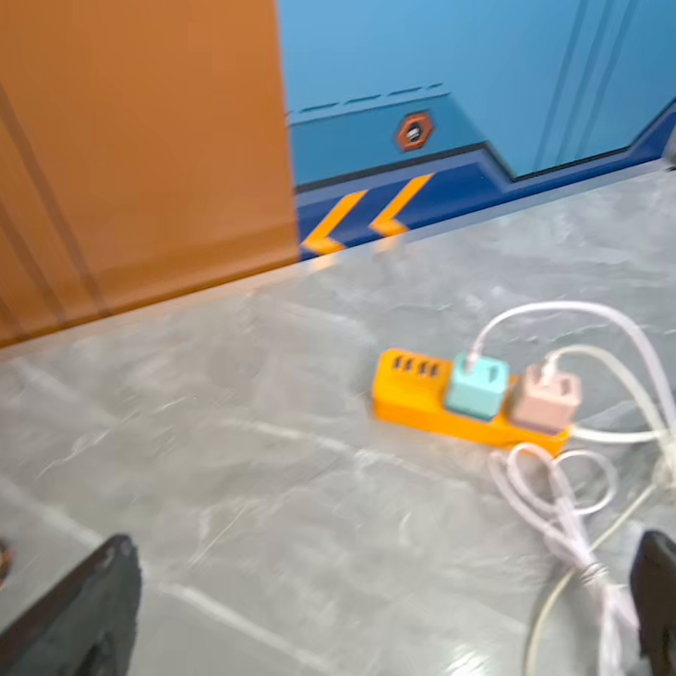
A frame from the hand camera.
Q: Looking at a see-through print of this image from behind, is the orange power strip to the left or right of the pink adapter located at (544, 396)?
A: right
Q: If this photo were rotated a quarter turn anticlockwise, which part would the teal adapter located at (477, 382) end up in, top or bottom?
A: top
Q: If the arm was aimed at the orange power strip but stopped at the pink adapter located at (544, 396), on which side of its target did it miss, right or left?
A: right
